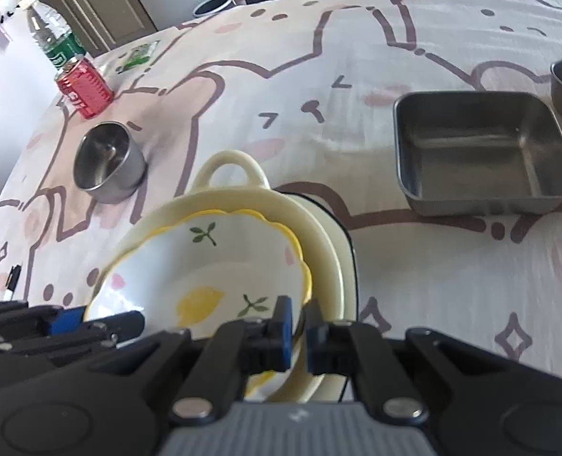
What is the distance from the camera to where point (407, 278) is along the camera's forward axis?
24.4 centimetres

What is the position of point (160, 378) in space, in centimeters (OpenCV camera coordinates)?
(-2.6, 3.2, 6.8)

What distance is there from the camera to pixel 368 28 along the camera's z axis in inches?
15.75

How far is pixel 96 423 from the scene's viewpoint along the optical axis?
0.048 m

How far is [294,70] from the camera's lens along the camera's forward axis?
397mm

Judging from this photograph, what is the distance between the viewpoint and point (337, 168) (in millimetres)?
309

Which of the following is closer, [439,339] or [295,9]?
[439,339]

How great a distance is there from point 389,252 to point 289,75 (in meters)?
0.252

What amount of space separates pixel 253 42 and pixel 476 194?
369mm

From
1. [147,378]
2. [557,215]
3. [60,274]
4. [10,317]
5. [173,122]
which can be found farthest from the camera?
[173,122]

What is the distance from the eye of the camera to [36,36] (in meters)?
0.436

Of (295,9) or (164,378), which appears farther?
(295,9)

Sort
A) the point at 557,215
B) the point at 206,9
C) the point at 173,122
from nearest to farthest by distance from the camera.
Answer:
the point at 557,215
the point at 173,122
the point at 206,9

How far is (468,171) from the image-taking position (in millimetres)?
268

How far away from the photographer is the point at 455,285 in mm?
230

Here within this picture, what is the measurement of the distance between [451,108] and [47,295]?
1.530 ft

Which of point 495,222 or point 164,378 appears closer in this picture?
point 164,378

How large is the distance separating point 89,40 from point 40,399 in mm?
2964

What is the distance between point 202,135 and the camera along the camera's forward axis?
0.387m

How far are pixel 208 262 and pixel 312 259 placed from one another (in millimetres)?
68

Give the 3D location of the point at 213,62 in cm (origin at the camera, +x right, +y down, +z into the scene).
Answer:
(-9.8, -23.4, 46.1)

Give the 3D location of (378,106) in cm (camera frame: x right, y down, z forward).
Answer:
(9.7, -12.1, 33.1)

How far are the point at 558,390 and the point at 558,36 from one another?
1.611 ft
